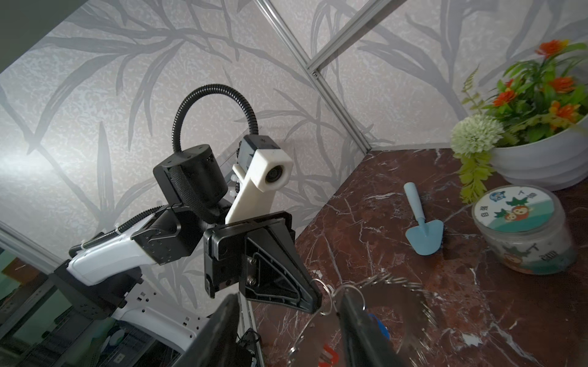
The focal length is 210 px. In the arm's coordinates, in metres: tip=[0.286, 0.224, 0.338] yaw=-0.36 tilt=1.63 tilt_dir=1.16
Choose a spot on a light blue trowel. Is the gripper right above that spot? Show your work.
Light blue trowel: pixel (425, 236)
Going straight down, the gripper lands: below the image
Gap right in the image ~ 0.112 m
Gap up in the image ~ 0.290 m
Image right, in the arm's axes = (cos(yaw), sin(yaw)) = (cos(-0.36), sin(-0.36)) = (0.936, -0.352)
Image up, in the arm's axes = (-sin(yaw), cos(yaw)) = (0.352, 0.936)
Move = gap right * image right + gap up * image up = 0.112 * (0.936, -0.352) + 0.290 * (0.352, 0.936) = (0.207, 0.232) m
Goal = tip + move = (0.286, 0.224) + (0.207, 0.232) = (0.493, 0.456) m
Distance to move = sqrt(0.207**2 + 0.232**2) = 0.311 m
Lined up (within 0.02 m)? 0.311 >= 0.02, so no
